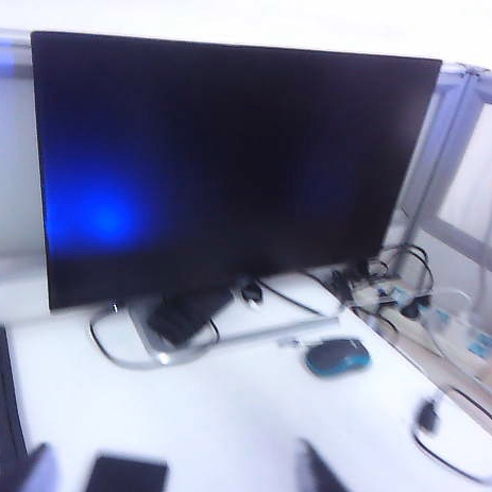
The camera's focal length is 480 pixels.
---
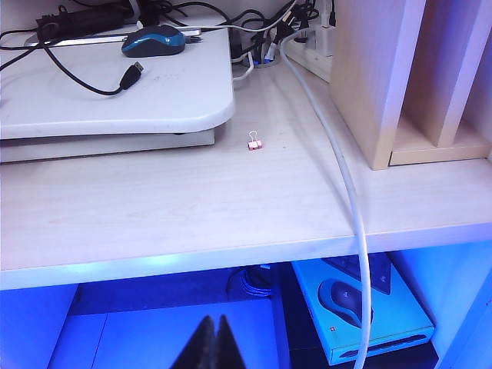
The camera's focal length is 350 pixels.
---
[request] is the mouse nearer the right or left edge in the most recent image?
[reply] left
